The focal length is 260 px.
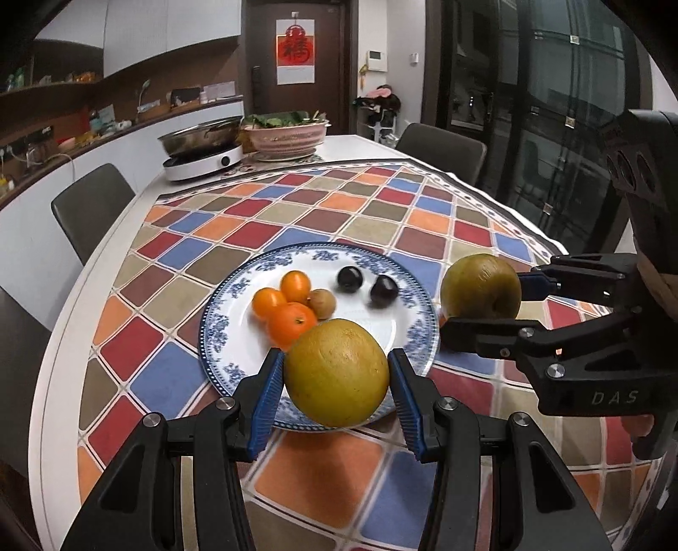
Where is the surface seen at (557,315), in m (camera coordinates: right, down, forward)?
(0.278, 0.035, 0.240)

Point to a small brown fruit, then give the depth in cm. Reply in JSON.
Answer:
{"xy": [323, 302], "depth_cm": 22.7}

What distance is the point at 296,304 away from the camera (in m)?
0.206

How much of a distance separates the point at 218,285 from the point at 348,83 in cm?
233.8

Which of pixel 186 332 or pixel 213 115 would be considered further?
pixel 213 115

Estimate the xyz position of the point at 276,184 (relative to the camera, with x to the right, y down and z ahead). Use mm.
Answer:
(-130, -225, 523)

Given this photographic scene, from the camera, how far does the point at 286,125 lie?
712 millimetres

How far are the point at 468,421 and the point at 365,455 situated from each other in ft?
0.377

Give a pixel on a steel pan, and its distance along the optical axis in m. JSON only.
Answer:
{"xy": [202, 146], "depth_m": 0.550}

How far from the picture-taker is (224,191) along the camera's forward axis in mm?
508

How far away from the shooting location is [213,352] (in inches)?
7.79

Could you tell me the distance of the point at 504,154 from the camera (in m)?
1.149

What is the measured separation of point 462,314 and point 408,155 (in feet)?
2.635

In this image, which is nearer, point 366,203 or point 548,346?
point 548,346

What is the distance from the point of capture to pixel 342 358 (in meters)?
0.100

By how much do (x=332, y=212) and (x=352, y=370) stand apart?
13.71 inches

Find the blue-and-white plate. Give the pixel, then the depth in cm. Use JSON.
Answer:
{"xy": [229, 365], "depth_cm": 19.2}

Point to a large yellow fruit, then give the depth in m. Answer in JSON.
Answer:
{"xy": [338, 373], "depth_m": 0.097}

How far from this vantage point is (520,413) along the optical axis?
0.062 meters

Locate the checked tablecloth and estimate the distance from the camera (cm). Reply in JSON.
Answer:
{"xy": [297, 211], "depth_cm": 41.3}

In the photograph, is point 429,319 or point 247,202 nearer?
point 429,319

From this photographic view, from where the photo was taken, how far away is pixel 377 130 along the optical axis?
1839mm
